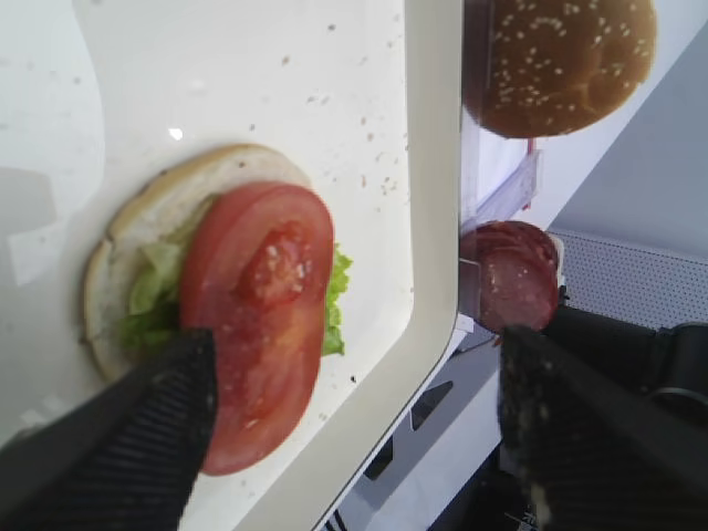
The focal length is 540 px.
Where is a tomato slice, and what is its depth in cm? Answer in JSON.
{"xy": [259, 259], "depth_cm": 15.5}
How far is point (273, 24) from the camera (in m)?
0.175
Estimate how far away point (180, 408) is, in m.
0.100
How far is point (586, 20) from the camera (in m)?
0.222
